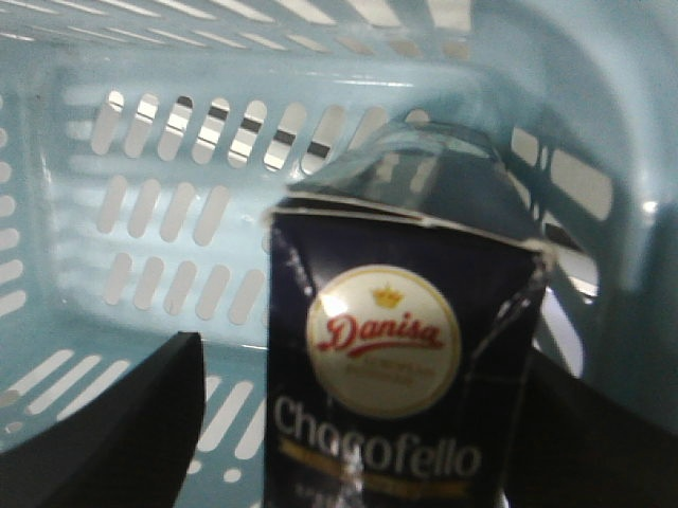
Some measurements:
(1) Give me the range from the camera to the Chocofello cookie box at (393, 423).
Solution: 78 mm
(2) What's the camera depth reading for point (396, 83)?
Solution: 210 mm
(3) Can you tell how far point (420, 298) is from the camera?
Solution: 73 mm
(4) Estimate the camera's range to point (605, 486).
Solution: 69 mm
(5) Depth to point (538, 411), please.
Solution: 91 mm
